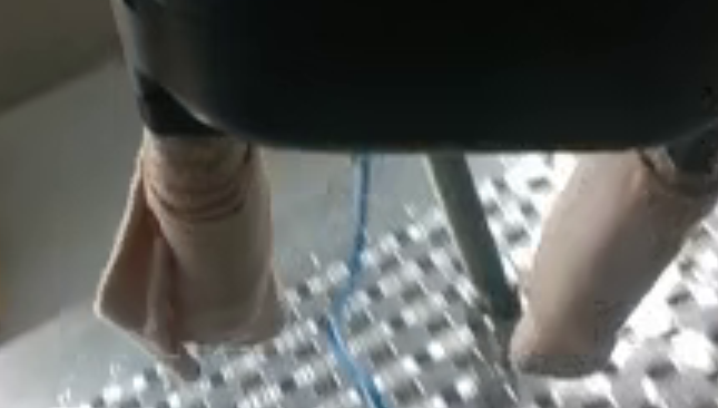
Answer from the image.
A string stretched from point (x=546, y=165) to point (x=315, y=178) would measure 10 centimetres.
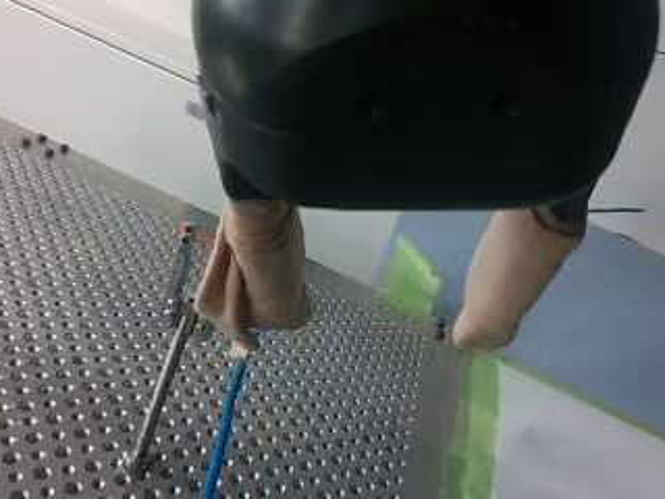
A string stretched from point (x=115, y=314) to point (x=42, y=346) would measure 8 centimetres.
